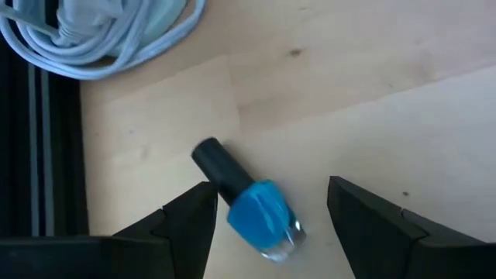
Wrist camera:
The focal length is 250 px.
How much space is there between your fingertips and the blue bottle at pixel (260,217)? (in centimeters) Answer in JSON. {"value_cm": 1.9}
